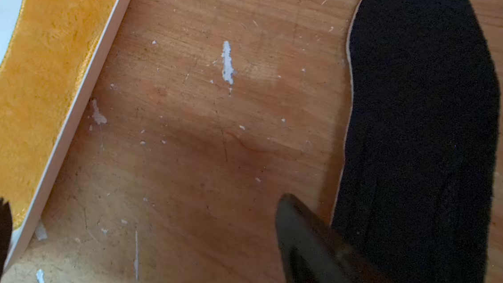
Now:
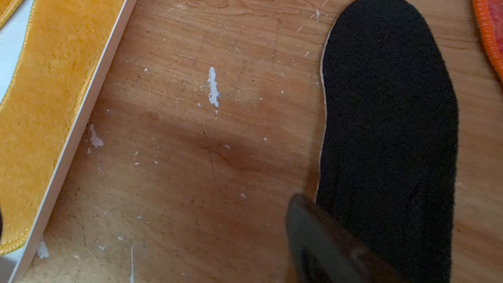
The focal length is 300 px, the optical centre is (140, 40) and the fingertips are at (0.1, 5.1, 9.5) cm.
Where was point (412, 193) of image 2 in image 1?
[445, 184]
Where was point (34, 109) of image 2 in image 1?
[31, 82]
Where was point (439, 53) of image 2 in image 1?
[480, 31]
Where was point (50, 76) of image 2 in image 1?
[49, 46]
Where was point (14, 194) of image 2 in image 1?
[10, 172]
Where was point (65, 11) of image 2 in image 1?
out of view
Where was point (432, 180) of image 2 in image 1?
[468, 170]
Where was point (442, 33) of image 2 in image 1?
[484, 10]
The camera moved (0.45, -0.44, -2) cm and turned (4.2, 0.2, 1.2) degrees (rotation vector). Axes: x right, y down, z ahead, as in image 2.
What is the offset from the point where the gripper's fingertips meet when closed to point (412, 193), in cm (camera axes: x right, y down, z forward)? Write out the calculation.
Same point in image 1: (445, 184)
Lens distortion: small
Without the rotation = (445, 184) rotated by (-4.2, -0.2, -1.2) degrees = (458, 205)
Disparity in x = 458 − 412 = 46 px
Pixels from centre = 458 − 140 = 318 px
Depth = (focal length × move right − pixels from centre × move ahead) ÷ disparity = (300 × 0.45 − 318 × (-2)) ÷ 46 = (135 − (-636)) ÷ 46 = 771 ÷ 46 = 16.8 cm
Right of the camera ≈ 15.3 cm
Down from the camera ≈ 8.0 cm
From the fingertips = (right, down, depth) − fingertips = (15.3, 8.0, 16.8) − (0.1, 5.1, 9.5) = (15.2, 2.9, 7.3) cm
Between the fingers? no
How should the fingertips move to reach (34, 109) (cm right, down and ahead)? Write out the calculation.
Same point in image 1: (31, 82)
Lens distortion: small
Without the rotation = (31, 82) rotated by (-4.2, -0.2, -1.2) degrees = (29, 107)
Disparity in x = 29 − 34 = -5 px, too small to triangulate
Estimated depth ≈ 20.7 cm
Right of the camera ≈ -7.3 cm
Down from the camera ≈ 4.4 cm
From the fingertips = (right, down, depth) − fingertips = (-7.3, 4.4, 20.7) − (0.1, 5.1, 9.5) = (-7.4, -0.7, 11.2) cm
Between the fingers? no
